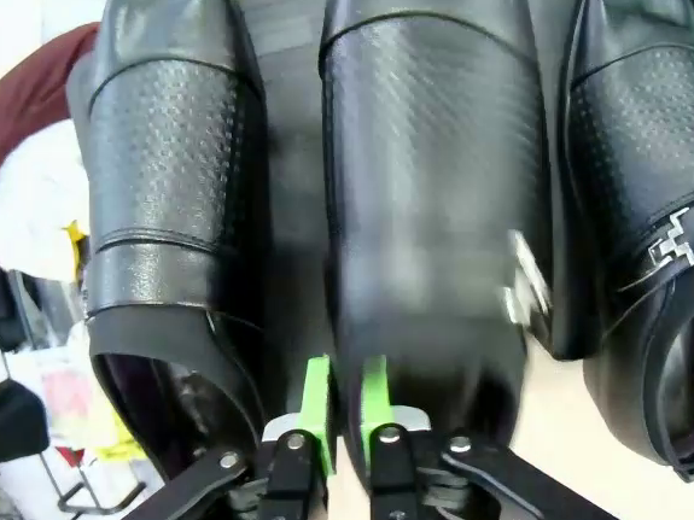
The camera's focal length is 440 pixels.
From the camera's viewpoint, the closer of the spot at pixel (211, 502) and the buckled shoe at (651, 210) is the spot at pixel (211, 502).
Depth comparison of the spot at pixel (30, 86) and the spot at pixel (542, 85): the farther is the spot at pixel (30, 86).
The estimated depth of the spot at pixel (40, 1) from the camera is 49.1 in.
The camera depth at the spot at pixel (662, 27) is 5.8 in.
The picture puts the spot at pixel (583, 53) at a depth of 6.7 in.
